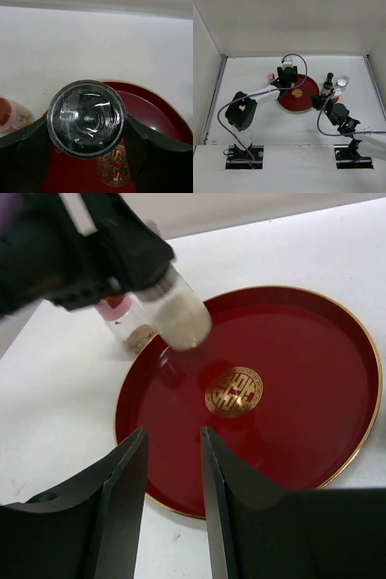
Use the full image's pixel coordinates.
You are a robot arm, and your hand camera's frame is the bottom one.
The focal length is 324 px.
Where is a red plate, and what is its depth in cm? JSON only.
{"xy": [306, 356], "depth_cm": 36.4}
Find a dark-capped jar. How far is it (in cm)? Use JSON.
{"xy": [181, 316], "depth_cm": 35.8}
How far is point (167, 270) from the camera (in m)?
0.31
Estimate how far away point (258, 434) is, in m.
0.34
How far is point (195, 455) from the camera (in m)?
0.36
